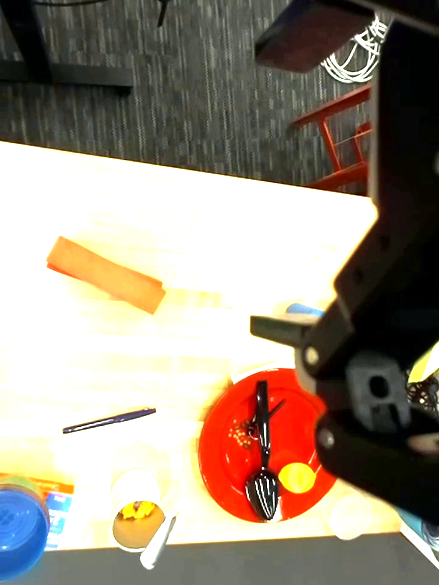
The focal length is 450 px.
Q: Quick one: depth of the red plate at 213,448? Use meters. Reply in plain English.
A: As far as I can tell, the red plate at 213,448 is 0.724 m from the camera.
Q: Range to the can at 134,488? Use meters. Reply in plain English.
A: Looking through the camera, the can at 134,488 is about 0.664 m away.
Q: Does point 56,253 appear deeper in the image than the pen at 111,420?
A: No.
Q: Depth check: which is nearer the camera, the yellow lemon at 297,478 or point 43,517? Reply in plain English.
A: Comparing the yellow lemon at 297,478 and point 43,517, the smaller distance from the camera belongs to point 43,517.
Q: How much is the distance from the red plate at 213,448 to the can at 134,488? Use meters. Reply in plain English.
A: Between the red plate at 213,448 and the can at 134,488, the distance is 0.134 m.
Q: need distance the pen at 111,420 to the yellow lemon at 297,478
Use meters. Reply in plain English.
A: Measured point to point, the pen at 111,420 and the yellow lemon at 297,478 are 0.310 m apart.
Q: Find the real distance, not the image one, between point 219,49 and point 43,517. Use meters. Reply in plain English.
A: Going straight from point 219,49 to point 43,517 covers 1.629 m.
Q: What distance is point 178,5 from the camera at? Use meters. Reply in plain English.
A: In camera coordinates, point 178,5 has a depth of 1.609 m.
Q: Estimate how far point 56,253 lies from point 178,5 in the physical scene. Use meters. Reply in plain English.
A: From point 178,5 to point 56,253 it is 1.469 m.
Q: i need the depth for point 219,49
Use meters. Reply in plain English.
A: The z-distance from the camera to point 219,49 is 1.659 m.
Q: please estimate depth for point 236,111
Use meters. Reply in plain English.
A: Seen from the camera, point 236,111 lies at a depth of 1.699 m.
